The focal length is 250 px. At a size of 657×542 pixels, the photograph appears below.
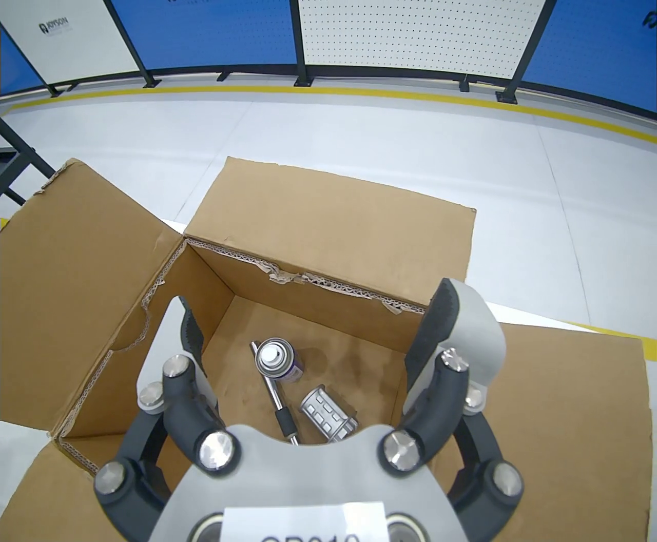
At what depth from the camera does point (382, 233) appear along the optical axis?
252 millimetres

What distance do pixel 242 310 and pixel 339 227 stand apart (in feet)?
0.738

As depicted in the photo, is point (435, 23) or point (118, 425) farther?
point (435, 23)

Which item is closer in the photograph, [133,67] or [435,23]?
[435,23]

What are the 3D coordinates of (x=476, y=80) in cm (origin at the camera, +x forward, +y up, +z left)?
(159.6, 140.2, -112.8)

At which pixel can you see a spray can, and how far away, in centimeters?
(276, 359), 25.7 centimeters

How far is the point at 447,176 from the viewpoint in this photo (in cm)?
131.5

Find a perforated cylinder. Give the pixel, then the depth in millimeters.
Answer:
(329, 413), 283 millimeters

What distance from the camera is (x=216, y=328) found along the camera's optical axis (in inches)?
15.33

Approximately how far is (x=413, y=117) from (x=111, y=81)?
2767 millimetres

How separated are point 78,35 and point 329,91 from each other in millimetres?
2158

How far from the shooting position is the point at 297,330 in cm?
37.7

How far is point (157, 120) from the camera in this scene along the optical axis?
5.805 ft

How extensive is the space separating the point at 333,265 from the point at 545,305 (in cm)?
116.8

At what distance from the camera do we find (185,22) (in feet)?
5.335

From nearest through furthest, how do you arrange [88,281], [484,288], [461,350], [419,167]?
[461,350]
[88,281]
[484,288]
[419,167]

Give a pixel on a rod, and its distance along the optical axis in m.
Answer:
(276, 398), 0.312 m

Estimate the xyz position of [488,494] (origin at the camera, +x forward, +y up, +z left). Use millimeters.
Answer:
(60, -55, -44)

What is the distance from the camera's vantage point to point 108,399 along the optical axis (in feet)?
0.809

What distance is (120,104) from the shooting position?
193.6cm
